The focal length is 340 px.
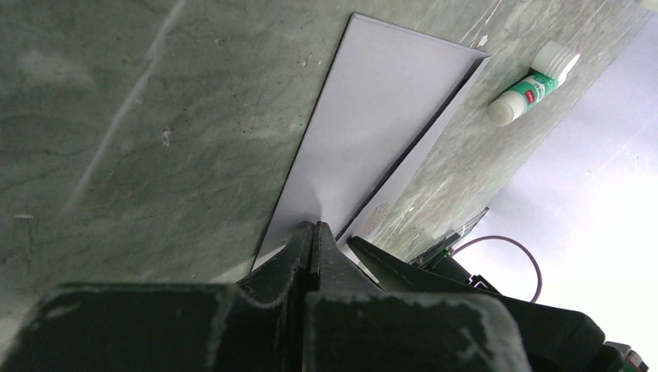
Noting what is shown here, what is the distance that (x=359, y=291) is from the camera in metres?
0.07

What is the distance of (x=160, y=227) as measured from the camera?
9.0 cm

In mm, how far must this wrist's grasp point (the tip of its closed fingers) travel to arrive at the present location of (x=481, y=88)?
128

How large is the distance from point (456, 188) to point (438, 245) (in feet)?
0.75

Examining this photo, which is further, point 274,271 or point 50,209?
point 274,271

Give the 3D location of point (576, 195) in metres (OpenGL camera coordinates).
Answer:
(0.496, -0.015, -0.663)

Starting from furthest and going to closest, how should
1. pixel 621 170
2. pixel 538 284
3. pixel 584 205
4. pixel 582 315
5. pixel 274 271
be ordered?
pixel 538 284, pixel 584 205, pixel 621 170, pixel 582 315, pixel 274 271

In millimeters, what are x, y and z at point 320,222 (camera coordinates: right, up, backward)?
(-3, -14, -138)

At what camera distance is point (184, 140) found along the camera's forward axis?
0.08 metres

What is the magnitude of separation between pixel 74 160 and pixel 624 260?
84.2 cm

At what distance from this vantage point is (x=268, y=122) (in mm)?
92

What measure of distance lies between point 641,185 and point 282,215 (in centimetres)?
74.9

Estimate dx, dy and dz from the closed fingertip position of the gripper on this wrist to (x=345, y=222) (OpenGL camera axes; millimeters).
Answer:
(16, -1, -32)

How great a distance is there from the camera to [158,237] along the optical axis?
92mm

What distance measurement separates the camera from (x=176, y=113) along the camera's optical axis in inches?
2.78

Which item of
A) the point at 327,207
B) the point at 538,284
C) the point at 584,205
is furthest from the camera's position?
the point at 538,284

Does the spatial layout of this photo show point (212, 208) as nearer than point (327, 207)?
Yes

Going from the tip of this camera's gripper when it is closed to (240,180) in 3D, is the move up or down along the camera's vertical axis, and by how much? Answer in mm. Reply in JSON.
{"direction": "up", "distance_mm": 20}

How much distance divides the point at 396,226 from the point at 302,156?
6.97 inches

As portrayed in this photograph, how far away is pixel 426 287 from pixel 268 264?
9.4cm

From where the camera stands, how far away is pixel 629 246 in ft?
2.03

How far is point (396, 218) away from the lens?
25.5cm

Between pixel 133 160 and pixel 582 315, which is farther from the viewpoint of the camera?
pixel 582 315

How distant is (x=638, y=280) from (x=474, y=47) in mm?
734

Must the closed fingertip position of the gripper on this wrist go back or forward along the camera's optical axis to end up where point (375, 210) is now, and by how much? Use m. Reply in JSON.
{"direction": "forward", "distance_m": 0.053}

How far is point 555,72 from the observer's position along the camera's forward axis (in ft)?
0.73

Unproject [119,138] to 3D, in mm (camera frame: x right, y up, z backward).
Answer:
(-41, 10, -66)
